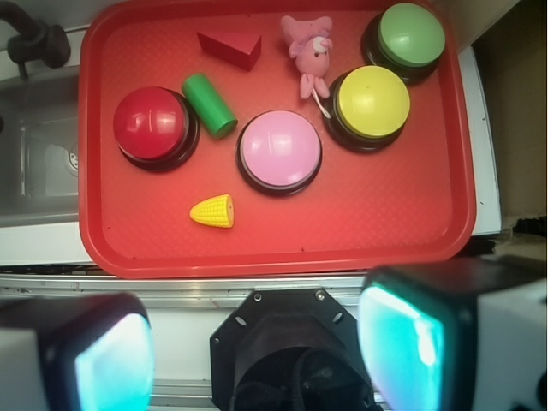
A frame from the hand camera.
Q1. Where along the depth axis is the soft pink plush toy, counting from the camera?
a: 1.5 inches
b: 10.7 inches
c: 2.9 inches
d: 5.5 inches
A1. b: 10.7 inches

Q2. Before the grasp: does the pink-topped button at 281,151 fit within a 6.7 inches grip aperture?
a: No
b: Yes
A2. b: Yes

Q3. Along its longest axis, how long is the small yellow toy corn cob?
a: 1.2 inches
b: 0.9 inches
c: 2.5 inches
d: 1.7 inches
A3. d: 1.7 inches

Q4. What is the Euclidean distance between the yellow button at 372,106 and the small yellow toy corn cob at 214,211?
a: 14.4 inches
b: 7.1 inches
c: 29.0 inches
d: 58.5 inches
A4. b: 7.1 inches

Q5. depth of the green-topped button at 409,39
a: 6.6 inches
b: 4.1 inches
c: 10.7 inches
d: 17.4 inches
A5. c: 10.7 inches

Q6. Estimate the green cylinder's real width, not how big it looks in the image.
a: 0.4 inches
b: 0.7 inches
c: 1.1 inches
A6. c: 1.1 inches

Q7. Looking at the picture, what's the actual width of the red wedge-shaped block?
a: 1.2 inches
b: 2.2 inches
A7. a: 1.2 inches

